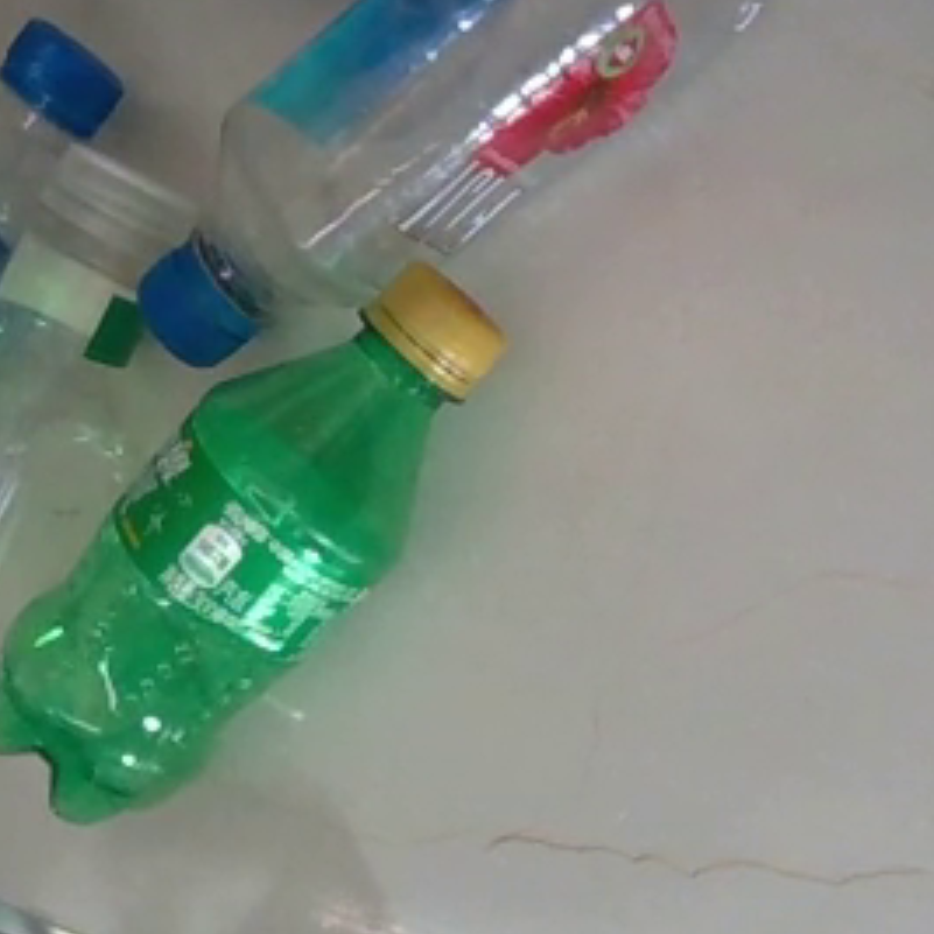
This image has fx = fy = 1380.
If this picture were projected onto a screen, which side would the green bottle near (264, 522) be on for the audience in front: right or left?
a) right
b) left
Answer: b
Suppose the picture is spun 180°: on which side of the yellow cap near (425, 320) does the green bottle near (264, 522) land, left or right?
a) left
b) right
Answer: b
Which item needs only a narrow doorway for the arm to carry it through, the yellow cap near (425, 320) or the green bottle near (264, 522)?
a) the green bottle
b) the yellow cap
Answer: b
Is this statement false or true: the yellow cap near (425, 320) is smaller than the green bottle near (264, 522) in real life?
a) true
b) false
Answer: a
